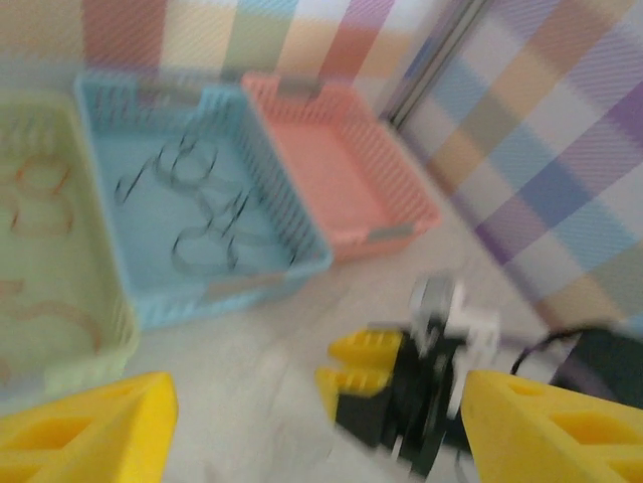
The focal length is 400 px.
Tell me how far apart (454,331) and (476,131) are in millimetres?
621

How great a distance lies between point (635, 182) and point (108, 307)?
0.711m

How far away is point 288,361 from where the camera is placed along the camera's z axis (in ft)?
1.401

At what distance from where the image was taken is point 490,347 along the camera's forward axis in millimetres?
219

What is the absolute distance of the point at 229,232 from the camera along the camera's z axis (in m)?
0.490

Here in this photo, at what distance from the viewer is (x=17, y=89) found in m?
0.449

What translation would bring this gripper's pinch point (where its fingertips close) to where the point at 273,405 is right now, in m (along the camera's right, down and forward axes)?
(-0.043, 0.127, 0.301)

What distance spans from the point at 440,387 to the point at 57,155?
462mm

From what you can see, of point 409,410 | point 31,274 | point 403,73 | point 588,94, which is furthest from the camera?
point 403,73

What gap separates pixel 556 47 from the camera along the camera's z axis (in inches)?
24.34

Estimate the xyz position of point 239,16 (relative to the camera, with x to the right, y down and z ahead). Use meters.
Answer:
(-0.100, -0.296, 0.512)

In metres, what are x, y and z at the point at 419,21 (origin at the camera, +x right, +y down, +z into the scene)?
(0.181, -0.385, 0.682)

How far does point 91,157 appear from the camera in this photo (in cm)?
37.4

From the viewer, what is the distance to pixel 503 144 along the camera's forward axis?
2.337 ft

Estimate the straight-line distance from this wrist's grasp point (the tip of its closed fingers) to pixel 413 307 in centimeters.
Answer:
16.8

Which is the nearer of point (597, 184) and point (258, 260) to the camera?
point (258, 260)

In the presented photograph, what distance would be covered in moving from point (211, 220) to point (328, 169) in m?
0.232

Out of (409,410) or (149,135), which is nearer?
(409,410)

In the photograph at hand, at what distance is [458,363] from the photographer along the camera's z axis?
0.243 m

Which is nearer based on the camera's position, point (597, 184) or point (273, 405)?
point (273, 405)

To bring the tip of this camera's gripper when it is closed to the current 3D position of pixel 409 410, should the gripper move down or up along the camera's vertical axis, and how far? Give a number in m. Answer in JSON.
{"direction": "down", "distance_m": 0.076}

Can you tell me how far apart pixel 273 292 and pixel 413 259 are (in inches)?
10.22

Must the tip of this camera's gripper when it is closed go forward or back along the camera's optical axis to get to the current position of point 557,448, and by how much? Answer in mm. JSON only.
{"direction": "back", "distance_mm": 33}

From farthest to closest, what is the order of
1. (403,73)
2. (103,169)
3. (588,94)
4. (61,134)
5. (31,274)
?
(403,73) > (588,94) > (103,169) > (61,134) > (31,274)

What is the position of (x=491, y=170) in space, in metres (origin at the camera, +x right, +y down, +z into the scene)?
(0.332, -0.136, 0.740)

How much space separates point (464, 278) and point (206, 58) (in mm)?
504

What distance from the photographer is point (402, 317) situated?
52.8 cm
